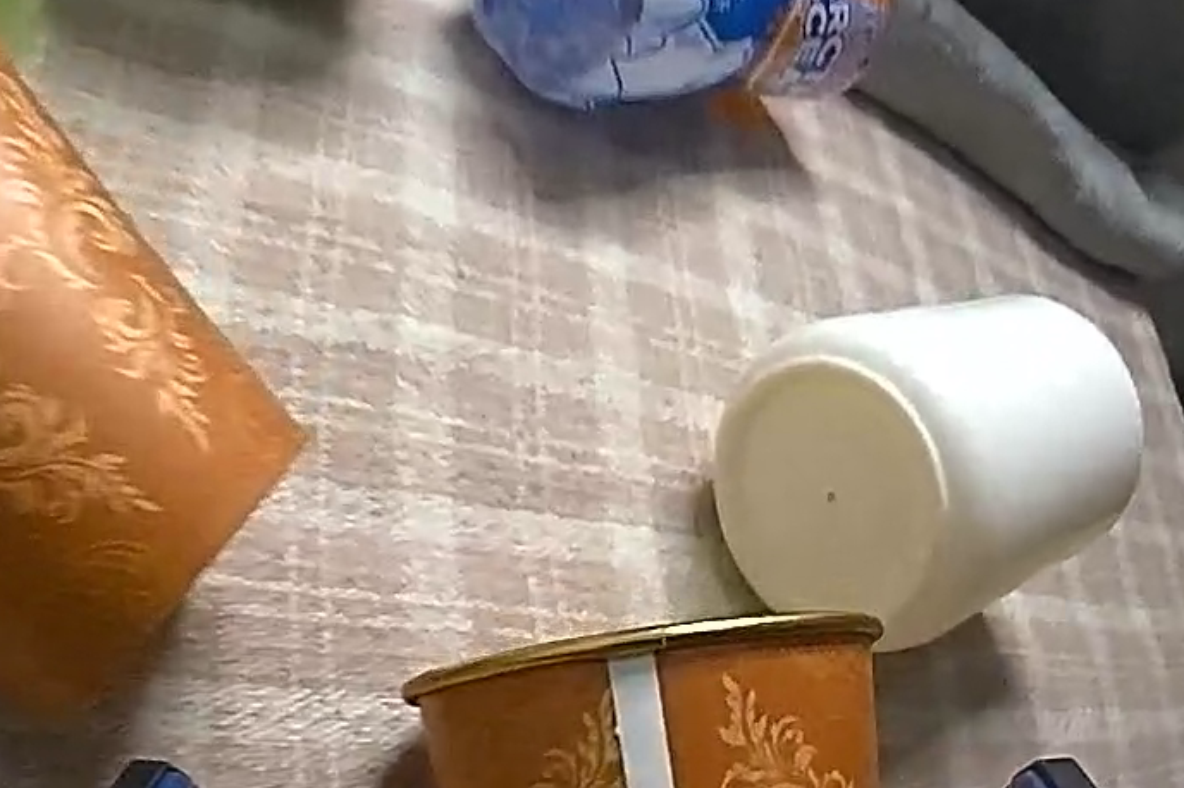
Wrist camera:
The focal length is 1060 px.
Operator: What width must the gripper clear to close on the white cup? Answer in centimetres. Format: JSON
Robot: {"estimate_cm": 6.6}
